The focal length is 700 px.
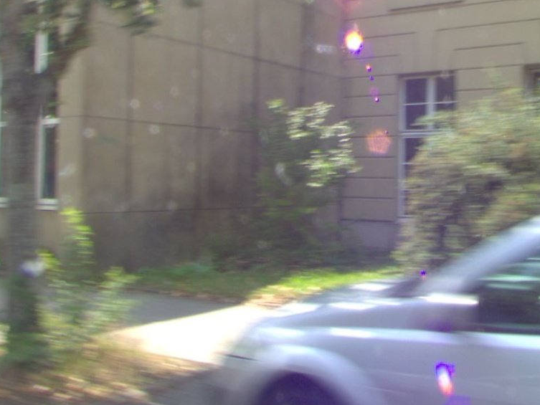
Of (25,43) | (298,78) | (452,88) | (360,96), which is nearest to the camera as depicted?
(25,43)

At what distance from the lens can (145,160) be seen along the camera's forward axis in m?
10.6

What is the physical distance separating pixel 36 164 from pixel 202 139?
5993 mm

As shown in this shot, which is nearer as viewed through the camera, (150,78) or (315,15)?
(150,78)

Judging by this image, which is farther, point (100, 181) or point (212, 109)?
point (212, 109)

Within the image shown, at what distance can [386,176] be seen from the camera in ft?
45.0

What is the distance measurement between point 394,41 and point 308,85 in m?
1.94

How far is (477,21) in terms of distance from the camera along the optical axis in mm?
12370

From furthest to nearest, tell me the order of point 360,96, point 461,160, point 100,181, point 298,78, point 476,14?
point 360,96 → point 298,78 → point 476,14 → point 100,181 → point 461,160

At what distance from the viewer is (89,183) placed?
390 inches

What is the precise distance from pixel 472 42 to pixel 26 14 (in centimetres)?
885

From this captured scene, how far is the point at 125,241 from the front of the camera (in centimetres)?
1037

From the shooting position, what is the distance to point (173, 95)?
430 inches

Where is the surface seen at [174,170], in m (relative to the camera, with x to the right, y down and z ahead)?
(-1.40, -0.47, 10.99)

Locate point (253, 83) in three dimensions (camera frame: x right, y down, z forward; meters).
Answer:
(-0.26, -1.97, 12.25)

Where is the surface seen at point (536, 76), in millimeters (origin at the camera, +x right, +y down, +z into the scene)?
(5367, -2439, 13501)

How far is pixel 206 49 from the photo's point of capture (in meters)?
11.4

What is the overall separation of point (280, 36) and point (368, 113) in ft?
8.00

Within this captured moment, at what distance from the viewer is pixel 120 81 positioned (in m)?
10.2

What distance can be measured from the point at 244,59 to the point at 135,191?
3.06m

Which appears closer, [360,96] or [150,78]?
[150,78]

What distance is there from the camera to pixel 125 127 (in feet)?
33.7

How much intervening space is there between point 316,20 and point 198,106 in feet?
11.7
